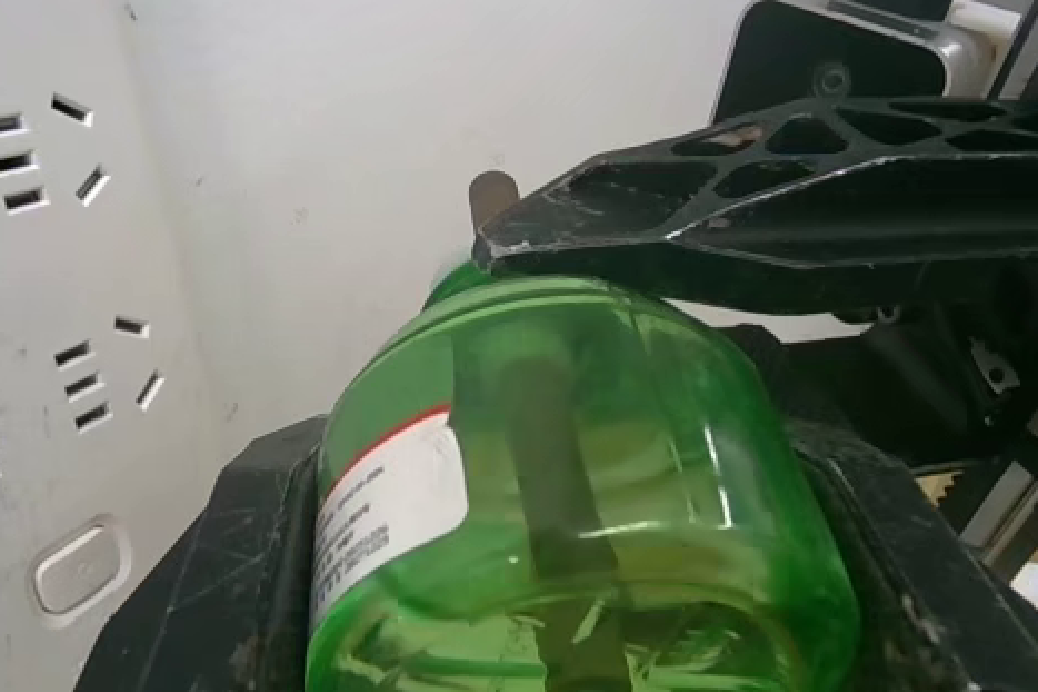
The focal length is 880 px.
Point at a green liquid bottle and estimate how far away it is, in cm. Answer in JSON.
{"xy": [581, 592], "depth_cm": 5.9}
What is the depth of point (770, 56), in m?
0.141
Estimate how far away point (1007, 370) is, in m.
0.114
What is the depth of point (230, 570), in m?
0.064
